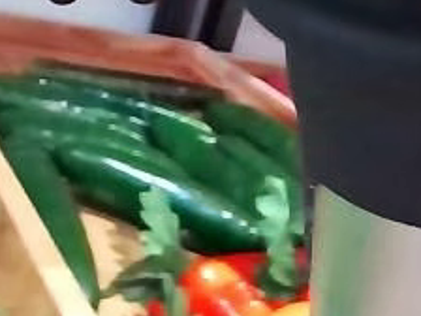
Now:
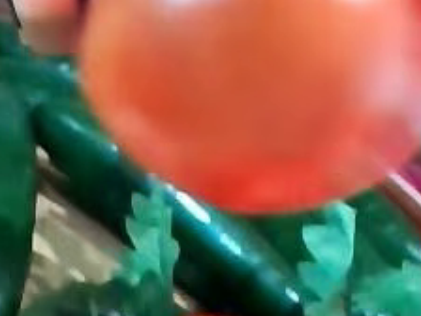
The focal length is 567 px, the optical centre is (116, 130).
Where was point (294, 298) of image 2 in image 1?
[256, 233]
